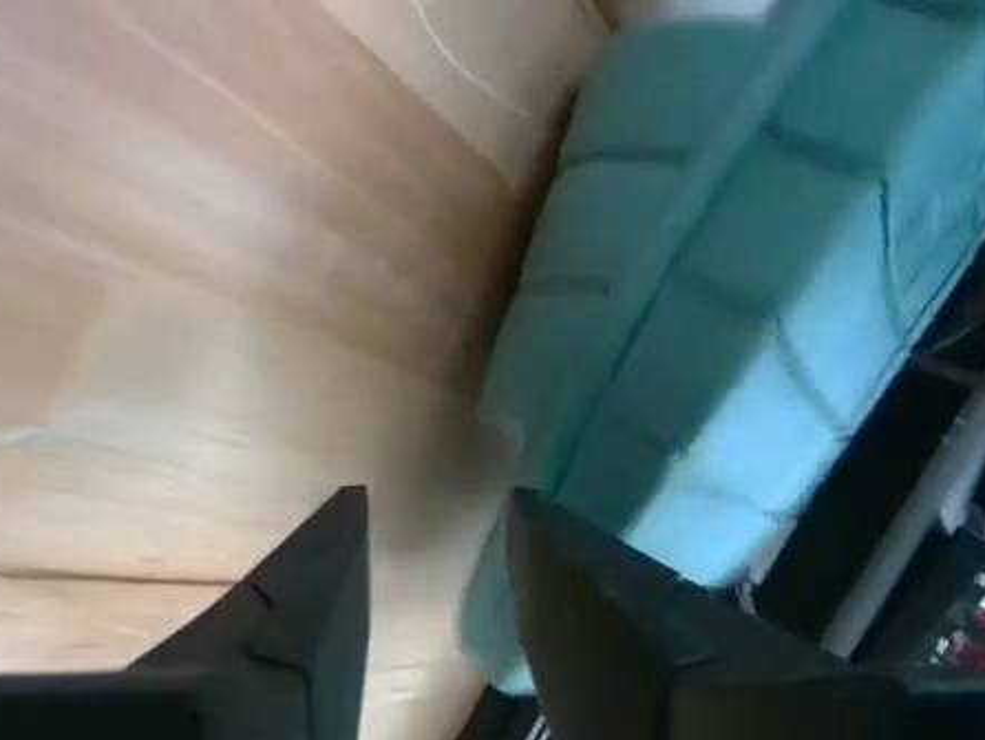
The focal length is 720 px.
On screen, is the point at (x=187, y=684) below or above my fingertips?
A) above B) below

B) below

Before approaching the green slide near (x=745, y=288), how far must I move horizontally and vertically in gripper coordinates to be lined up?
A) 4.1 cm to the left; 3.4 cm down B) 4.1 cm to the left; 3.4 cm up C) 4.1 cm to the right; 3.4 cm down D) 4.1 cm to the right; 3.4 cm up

D) 4.1 cm to the right; 3.4 cm up

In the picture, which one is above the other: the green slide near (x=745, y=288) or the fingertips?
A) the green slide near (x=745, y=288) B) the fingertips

A) the green slide near (x=745, y=288)

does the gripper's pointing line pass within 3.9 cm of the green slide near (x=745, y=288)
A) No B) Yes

A) No

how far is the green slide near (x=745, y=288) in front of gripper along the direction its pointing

0.7 cm.

